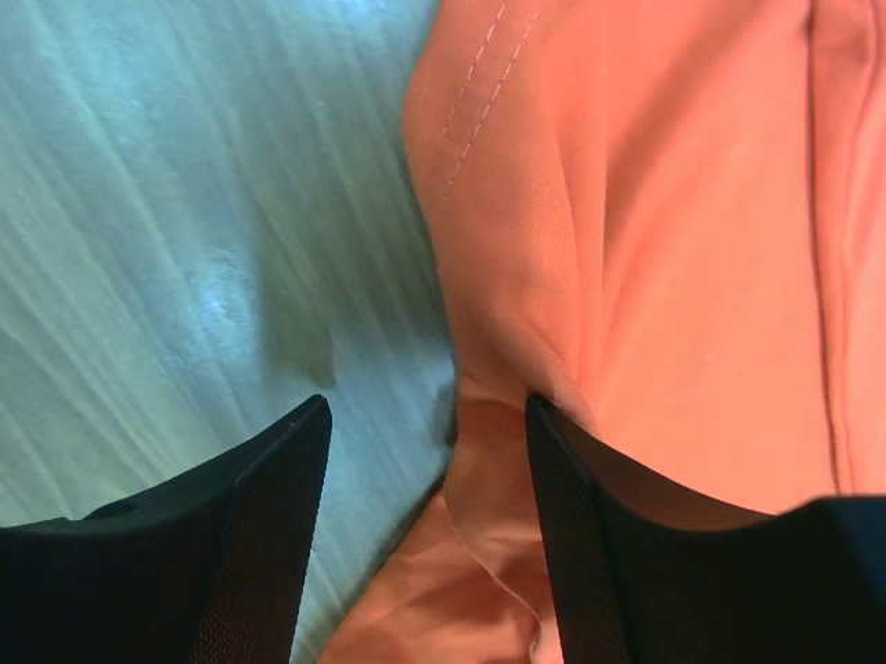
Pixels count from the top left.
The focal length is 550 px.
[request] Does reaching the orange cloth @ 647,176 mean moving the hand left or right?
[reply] Right.
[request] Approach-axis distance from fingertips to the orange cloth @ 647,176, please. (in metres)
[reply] 0.045 metres.
